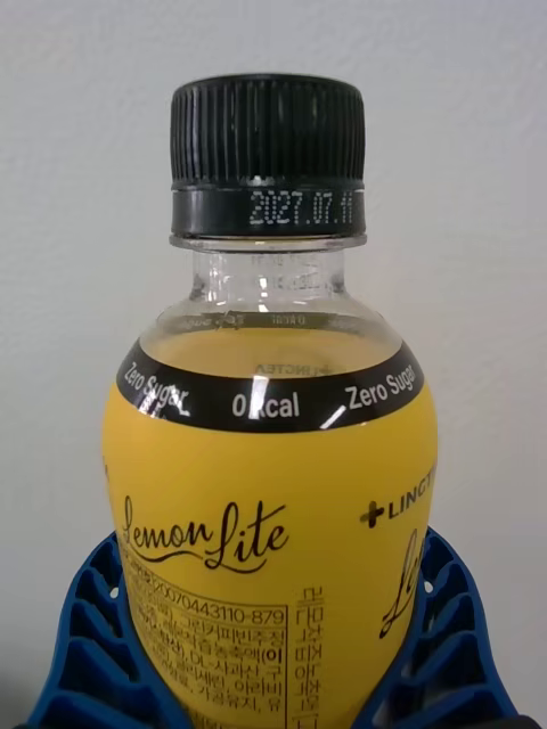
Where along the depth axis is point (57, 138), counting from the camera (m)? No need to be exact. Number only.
0.18
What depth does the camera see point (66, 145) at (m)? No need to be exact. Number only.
0.18
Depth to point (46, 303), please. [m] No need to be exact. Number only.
0.19
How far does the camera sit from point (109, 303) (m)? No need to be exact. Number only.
0.19
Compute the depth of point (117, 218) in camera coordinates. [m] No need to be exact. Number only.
0.18
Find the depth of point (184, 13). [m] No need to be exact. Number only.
0.16
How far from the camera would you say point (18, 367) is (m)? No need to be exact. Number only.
0.20
